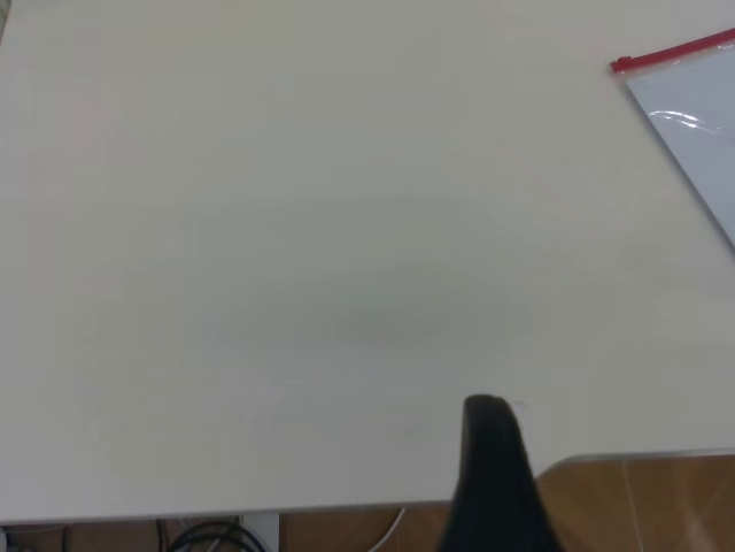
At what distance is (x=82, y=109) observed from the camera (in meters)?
0.58

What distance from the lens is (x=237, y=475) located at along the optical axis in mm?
455

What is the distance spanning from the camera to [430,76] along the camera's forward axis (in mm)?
596

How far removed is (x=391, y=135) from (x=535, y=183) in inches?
4.79

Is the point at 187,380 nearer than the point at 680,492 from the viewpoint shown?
Yes

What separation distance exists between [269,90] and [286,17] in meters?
0.08

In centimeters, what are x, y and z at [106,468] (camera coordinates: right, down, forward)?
(-17.3, 11.9, 45.7)

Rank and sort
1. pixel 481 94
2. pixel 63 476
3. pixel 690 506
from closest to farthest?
pixel 63 476, pixel 481 94, pixel 690 506

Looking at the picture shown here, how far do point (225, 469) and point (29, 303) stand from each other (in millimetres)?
192

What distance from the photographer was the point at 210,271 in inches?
20.37

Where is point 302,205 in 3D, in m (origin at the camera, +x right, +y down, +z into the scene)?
(-0.056, -0.061, 0.542)

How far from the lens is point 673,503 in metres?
1.20

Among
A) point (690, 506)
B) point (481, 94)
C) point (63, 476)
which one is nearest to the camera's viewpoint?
point (63, 476)

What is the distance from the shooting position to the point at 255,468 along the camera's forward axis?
456mm

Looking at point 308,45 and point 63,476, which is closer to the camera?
point 63,476

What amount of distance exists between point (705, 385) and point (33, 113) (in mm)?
553

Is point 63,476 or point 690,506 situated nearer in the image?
point 63,476

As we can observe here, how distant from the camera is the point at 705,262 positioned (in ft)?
1.70

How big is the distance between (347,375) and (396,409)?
4.1 centimetres

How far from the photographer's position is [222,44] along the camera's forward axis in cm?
61.3

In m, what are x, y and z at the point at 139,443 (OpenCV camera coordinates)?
(-0.154, 0.104, 0.464)

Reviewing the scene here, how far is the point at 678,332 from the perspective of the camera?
495 millimetres

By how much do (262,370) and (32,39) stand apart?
374 mm
